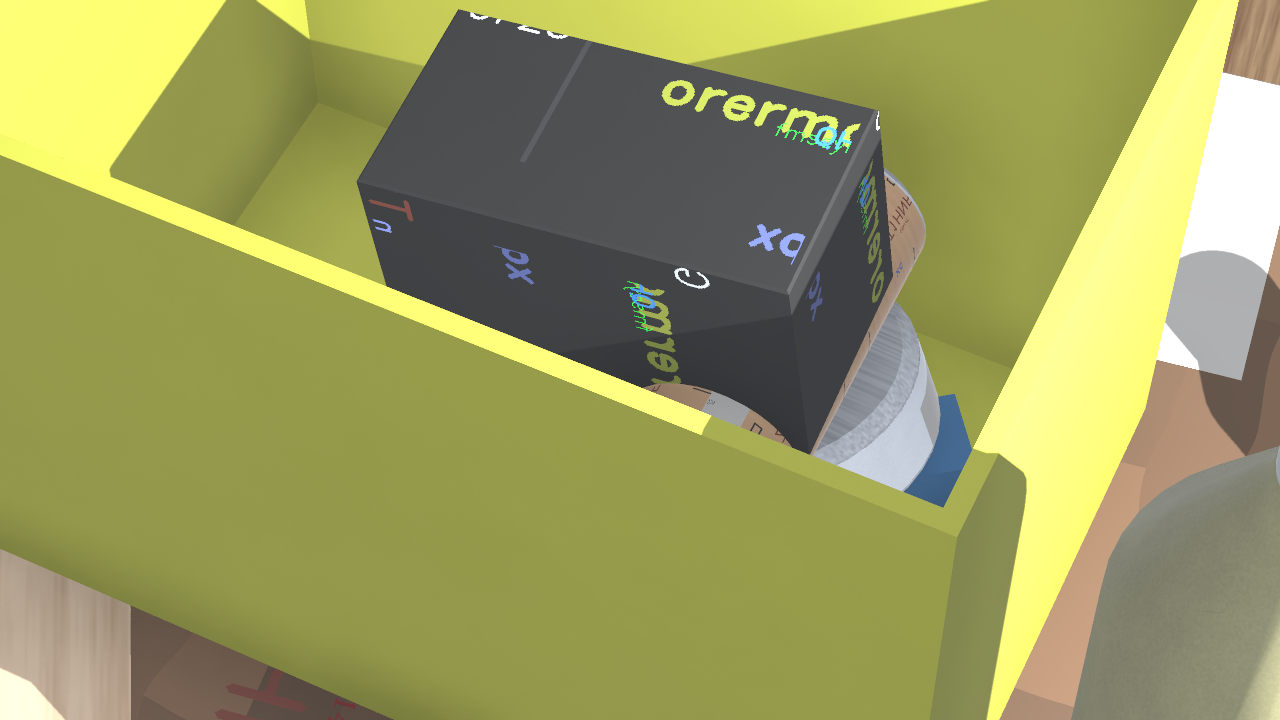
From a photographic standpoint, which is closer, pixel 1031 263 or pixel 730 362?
pixel 730 362

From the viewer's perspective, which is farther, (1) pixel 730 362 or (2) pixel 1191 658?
(1) pixel 730 362

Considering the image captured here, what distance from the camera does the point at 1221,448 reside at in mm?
1023

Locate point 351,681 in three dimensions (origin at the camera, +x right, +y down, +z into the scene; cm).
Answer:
(-8.5, 9.5, 96.2)

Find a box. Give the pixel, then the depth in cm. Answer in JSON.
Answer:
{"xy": [638, 215], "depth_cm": 86.6}

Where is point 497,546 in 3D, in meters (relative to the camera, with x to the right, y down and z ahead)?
(-0.037, 0.049, 0.854)

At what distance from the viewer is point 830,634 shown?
0.810 m

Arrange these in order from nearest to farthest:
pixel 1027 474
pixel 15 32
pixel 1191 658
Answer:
pixel 1191 658
pixel 1027 474
pixel 15 32

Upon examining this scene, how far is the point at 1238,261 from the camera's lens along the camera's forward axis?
1.064 meters

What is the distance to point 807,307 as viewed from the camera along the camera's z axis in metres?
0.864

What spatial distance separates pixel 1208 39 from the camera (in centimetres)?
84.0

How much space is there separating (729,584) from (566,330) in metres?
0.117

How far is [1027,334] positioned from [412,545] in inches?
9.38

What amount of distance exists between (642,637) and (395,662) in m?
0.109

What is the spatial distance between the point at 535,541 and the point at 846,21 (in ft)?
0.637

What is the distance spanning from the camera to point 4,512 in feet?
3.216

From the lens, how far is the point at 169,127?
3.257 feet

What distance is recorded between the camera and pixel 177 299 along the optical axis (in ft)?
2.716
